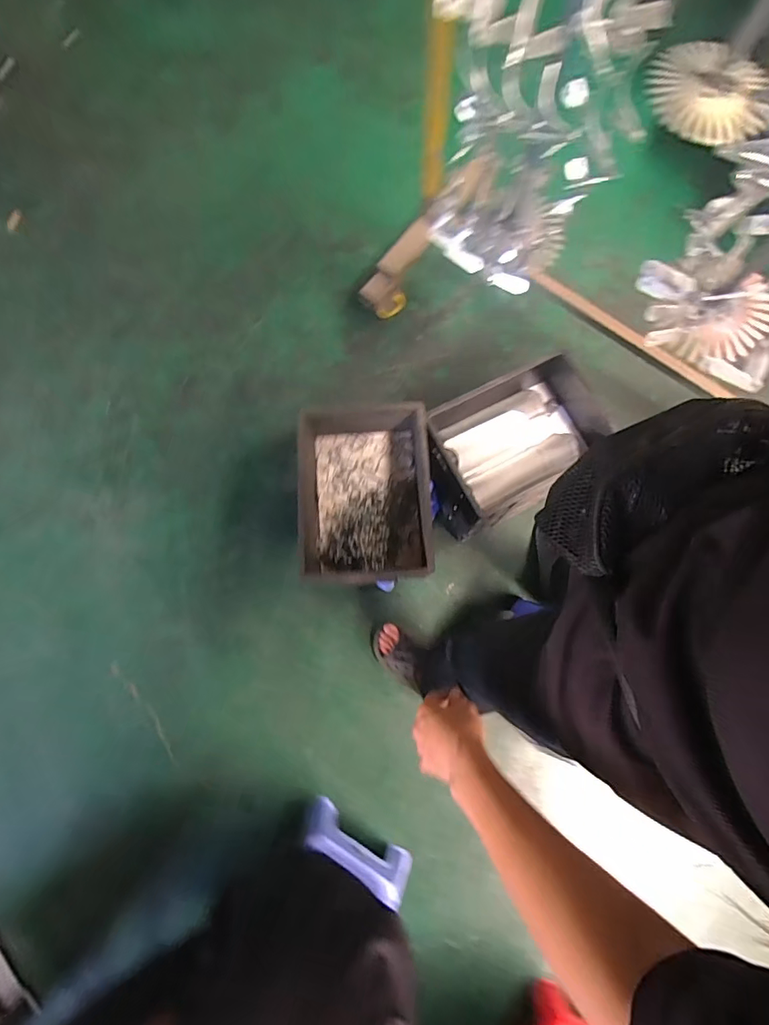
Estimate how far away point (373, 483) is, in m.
0.88
